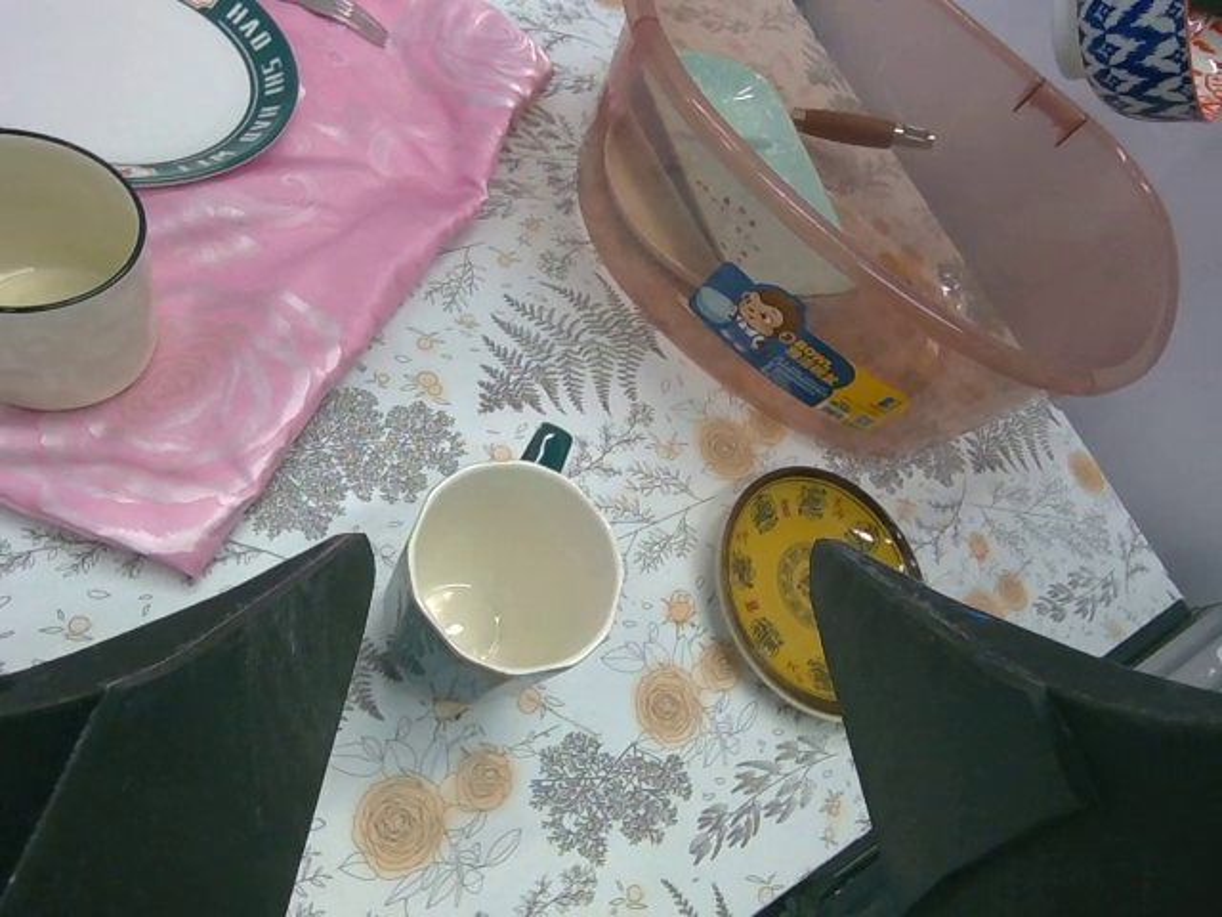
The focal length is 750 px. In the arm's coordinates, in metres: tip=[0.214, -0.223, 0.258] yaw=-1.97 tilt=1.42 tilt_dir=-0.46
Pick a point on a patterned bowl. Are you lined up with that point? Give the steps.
Patterned bowl: pixel (1148, 48)
Where the gripper would land, going straight down: (376, 744)
Offset right in the image: about 0.240 m
Offset up in the image: about 0.264 m
Image right, in the arm's axes = (cos(yaw), sin(yaw)) = (cos(-1.97), sin(-1.97)) = (-0.389, -0.921)
Image up, in the arm's axes = (-sin(yaw), cos(yaw)) = (0.921, -0.389)
Move = offset right * image right + offset up * image up = 0.240 * (-0.389, -0.921) + 0.264 * (0.921, -0.389) = (0.150, -0.324) m
Goal = tip + move = (0.214, -0.223) + (0.150, -0.324) = (0.364, -0.547) m
Length of the move = sqrt(0.150^2 + (-0.324)^2) = 0.357 m
Lined up (within 0.02 m)? 0.357 >= 0.02, so no
